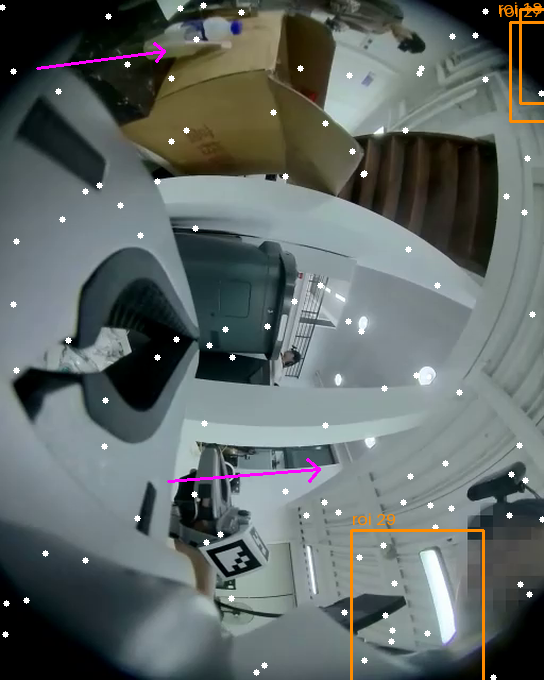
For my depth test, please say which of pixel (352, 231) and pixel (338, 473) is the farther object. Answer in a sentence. Pixel (338, 473) lies farther out.
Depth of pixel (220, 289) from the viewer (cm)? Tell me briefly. About 62 cm from the camera.
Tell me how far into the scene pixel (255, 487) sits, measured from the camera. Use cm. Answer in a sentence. The camera is 398 cm from pixel (255, 487).
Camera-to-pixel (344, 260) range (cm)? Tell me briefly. 156 cm from the camera.
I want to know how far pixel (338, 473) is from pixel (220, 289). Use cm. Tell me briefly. Around 296 cm, point to point.
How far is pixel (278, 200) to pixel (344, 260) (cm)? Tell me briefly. About 142 cm apart.
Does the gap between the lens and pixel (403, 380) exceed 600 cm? no
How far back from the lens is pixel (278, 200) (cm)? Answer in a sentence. Pixel (278, 200) sits about 42 cm away.
